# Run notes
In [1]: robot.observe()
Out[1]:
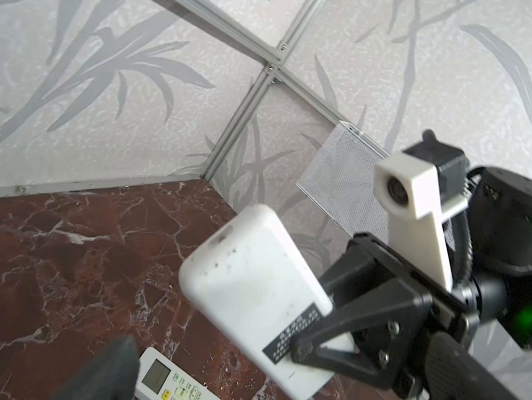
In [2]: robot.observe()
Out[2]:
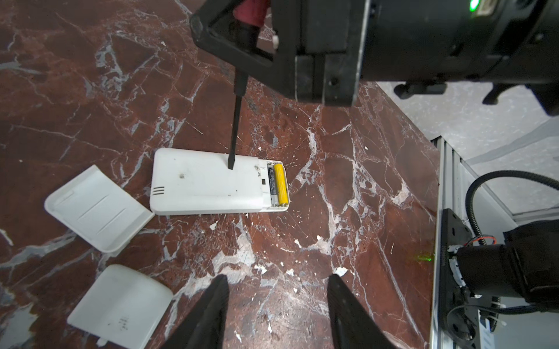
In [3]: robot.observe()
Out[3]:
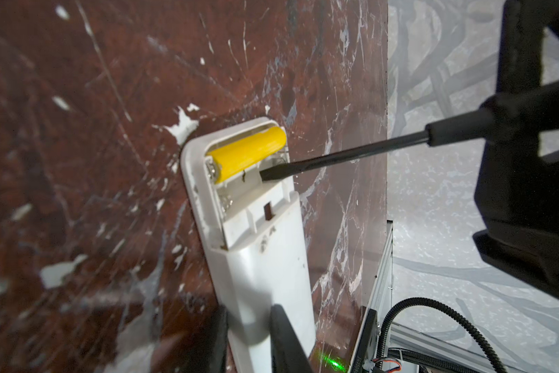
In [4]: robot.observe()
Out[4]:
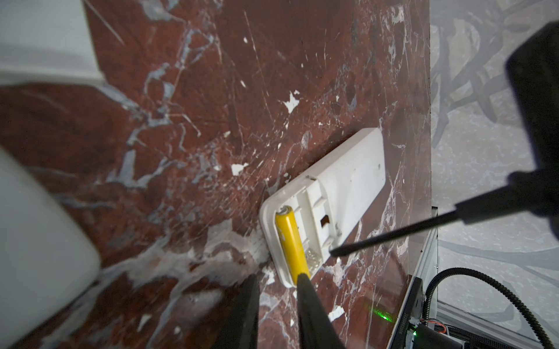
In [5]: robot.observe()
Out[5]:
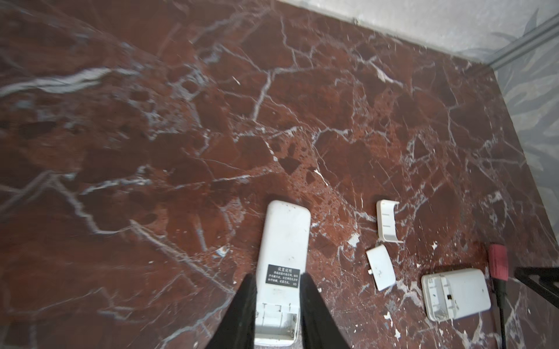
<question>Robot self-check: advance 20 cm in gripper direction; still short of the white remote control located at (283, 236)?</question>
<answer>nope</answer>
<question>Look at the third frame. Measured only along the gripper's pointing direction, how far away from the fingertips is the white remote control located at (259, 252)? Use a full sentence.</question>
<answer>Along the gripper's pointing direction, the white remote control located at (259, 252) lies ahead of the fingertips by 0.8 cm.</answer>
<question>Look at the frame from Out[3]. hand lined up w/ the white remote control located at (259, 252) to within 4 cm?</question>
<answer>yep</answer>
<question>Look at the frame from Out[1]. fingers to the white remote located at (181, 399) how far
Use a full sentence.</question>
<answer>From the end effector fingertips to the white remote located at (181, 399) it is 40.6 cm.</answer>
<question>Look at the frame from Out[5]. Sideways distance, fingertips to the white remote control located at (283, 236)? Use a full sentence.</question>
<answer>To be in line with the white remote control located at (283, 236), the fingertips should slide 0.7 cm right.</answer>
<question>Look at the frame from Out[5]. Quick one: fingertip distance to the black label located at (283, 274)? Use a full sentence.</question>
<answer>The gap between the jaw tips and the black label located at (283, 274) is about 12.5 cm.</answer>
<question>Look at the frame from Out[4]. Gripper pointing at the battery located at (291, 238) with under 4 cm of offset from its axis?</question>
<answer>yep</answer>
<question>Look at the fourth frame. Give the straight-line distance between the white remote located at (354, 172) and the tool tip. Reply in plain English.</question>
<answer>Distance from the fingertips to the white remote located at (354, 172): 8.1 cm.</answer>
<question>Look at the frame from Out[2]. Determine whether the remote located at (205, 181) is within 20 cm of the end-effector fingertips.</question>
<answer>yep</answer>
